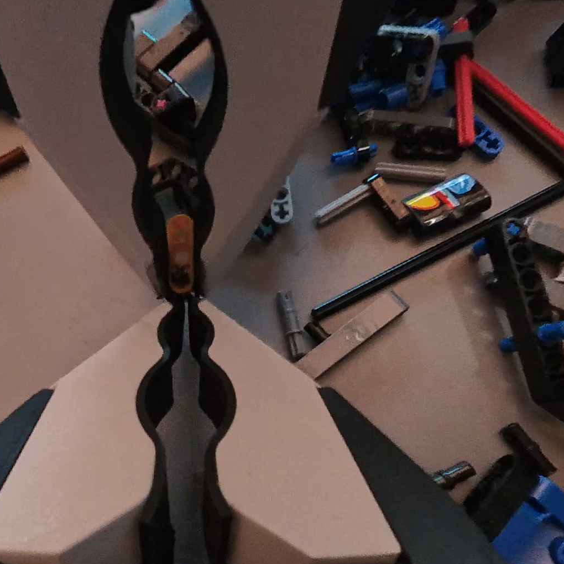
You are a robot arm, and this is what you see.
How much greater is the camera distance to the spot at pixel (473,333) than to the spot at pixel (150,268)? Reply in plain English.

The distance from the camera to the spot at pixel (473,333) minus the distance to the spot at pixel (150,268) comes out to 0.041 meters.

How much greater is the camera distance to the spot at pixel (471,220) than to the spot at pixel (164,439)? Reply in plain English.

The distance from the camera to the spot at pixel (471,220) minus the distance to the spot at pixel (164,439) comes out to 0.036 meters.

How much greater is the camera distance to the spot at pixel (502,307) than to the spot at pixel (139,479)? Reply in plain English.

The distance from the camera to the spot at pixel (502,307) minus the distance to the spot at pixel (139,479) comes out to 0.094 meters.

How far from the camera would you say the spot at pixel (470,59) is? Reply in plain English.

The camera sees the spot at pixel (470,59) at a depth of 0.187 meters.

